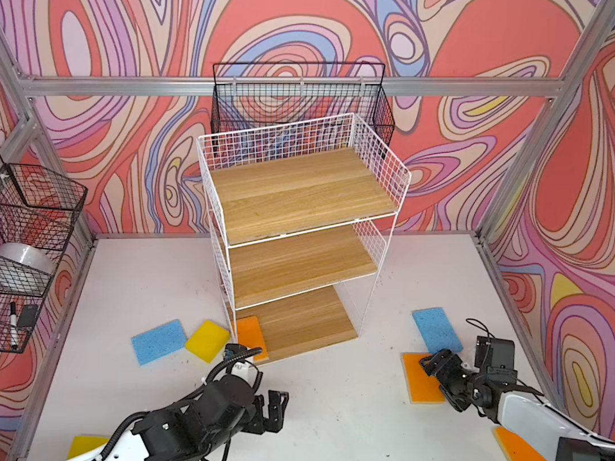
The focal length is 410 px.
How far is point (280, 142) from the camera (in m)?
0.775
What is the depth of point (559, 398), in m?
0.964
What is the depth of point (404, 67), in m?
0.931
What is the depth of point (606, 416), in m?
0.838
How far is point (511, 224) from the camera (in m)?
1.163
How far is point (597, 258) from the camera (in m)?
0.848
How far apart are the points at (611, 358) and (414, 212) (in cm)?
59.8
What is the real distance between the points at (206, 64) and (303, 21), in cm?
22.4
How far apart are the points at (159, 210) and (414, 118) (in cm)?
72.8
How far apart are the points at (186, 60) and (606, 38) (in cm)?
86.7
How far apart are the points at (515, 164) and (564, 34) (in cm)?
32.4
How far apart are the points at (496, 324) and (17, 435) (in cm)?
115.4
